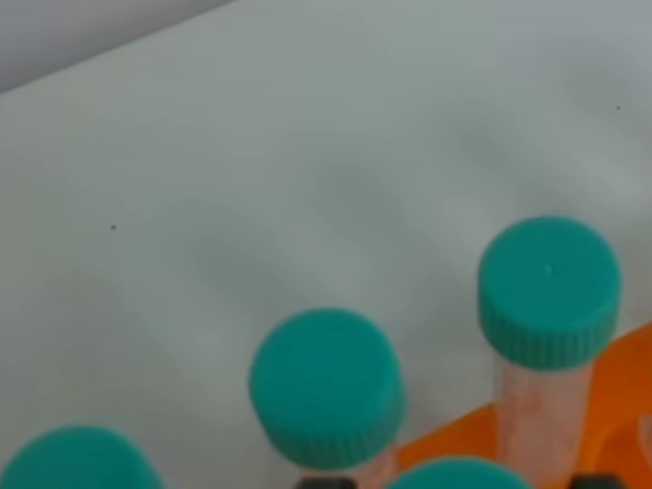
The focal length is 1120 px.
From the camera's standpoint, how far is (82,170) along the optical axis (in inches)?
12.74

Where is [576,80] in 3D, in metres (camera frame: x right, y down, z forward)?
(0.074, -0.049, 0.331)

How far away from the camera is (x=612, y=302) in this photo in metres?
0.144

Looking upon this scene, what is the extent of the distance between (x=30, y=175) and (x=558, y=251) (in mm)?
208

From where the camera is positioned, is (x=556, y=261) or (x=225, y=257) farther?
(x=225, y=257)

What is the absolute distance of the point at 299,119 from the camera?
33.0 cm

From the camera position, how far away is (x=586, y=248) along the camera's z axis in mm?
150

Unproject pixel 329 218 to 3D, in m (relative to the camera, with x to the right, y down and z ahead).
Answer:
(0.001, -0.007, 0.309)

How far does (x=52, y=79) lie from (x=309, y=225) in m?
0.093

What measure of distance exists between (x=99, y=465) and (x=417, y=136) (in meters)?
0.199

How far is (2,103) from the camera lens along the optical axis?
13.35 inches

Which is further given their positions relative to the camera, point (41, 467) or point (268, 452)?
point (268, 452)

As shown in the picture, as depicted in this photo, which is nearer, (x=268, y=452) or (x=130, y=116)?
(x=268, y=452)

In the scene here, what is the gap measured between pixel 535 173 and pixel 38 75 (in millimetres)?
154

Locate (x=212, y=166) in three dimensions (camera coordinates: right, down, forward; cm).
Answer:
(-3.2, -2.2, 32.1)

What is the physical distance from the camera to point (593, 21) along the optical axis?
344 millimetres

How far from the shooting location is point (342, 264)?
0.300 meters

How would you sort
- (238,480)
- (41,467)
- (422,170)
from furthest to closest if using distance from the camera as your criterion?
(422,170) > (238,480) > (41,467)

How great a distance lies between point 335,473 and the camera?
0.156 metres

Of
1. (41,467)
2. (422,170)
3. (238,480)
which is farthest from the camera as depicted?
(422,170)

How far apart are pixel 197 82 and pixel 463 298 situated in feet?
0.350

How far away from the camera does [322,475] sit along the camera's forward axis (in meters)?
0.158
